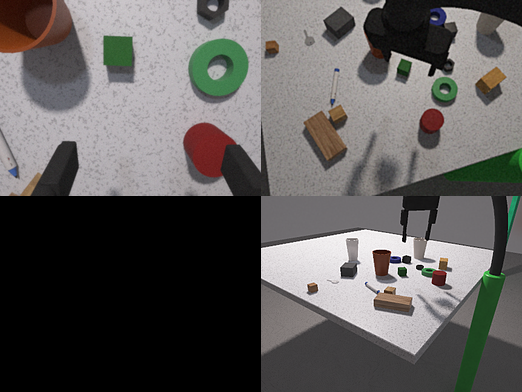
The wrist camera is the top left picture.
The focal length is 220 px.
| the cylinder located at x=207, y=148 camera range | 0.255m. |
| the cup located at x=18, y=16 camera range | 0.254m. |
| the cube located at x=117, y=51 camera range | 0.248m. |
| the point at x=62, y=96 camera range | 0.289m. |
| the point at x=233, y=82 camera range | 0.270m. |
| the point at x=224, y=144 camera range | 0.255m. |
